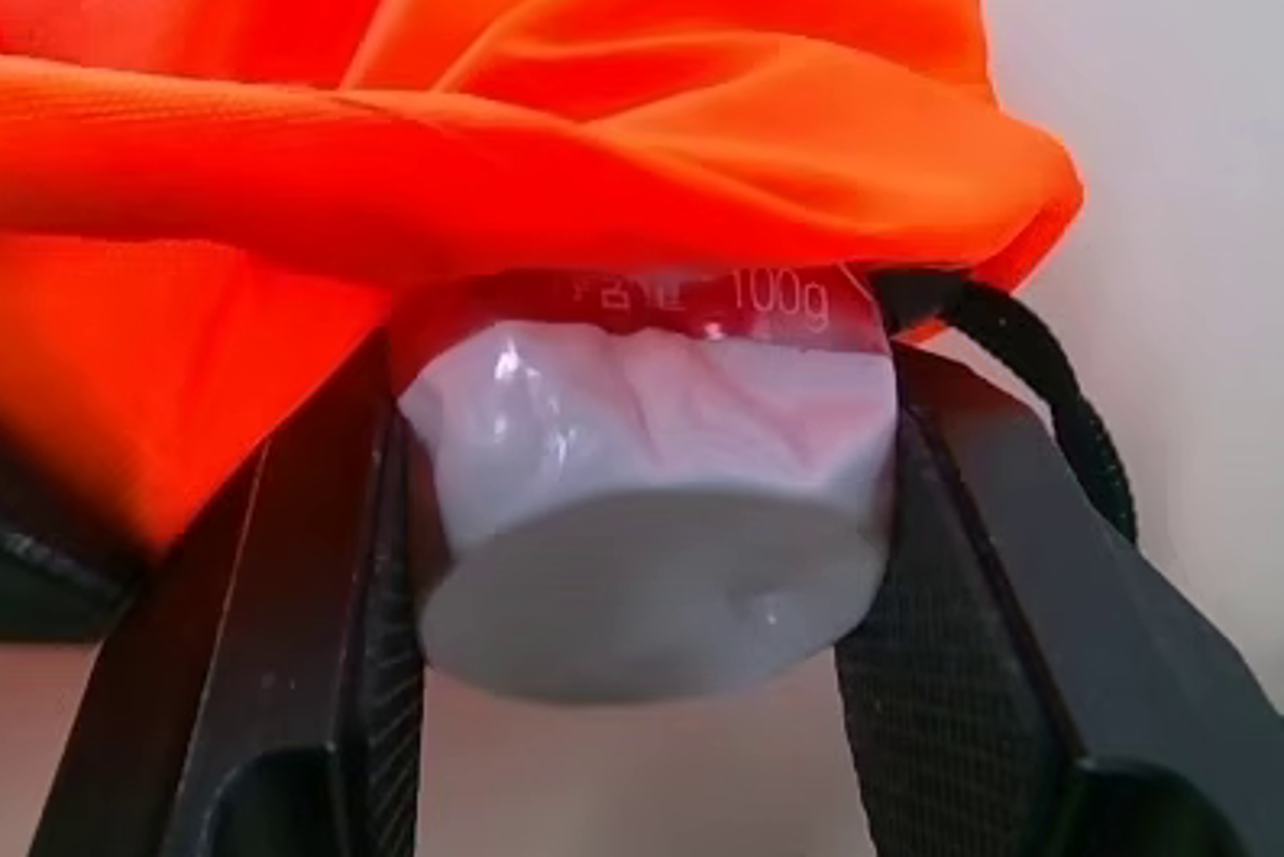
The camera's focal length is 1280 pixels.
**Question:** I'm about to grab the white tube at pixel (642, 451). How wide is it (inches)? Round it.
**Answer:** 1

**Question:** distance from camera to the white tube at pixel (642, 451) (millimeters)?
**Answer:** 69

